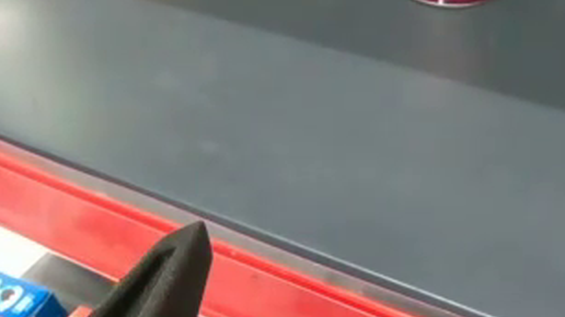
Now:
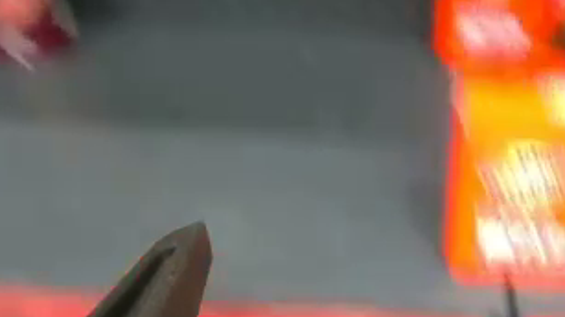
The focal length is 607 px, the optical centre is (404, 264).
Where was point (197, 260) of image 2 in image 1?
on the gripper
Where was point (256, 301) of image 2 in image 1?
out of view
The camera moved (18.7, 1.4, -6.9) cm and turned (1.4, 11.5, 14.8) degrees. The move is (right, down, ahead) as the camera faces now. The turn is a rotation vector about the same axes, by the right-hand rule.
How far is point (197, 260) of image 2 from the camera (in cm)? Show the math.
In image 1: it moves with the camera, so can't triangulate
Depth by eye ≈ 11.3 cm
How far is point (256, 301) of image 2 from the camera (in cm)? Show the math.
In image 1: out of view, so can't triangulate
Depth by eye ≈ 32.6 cm
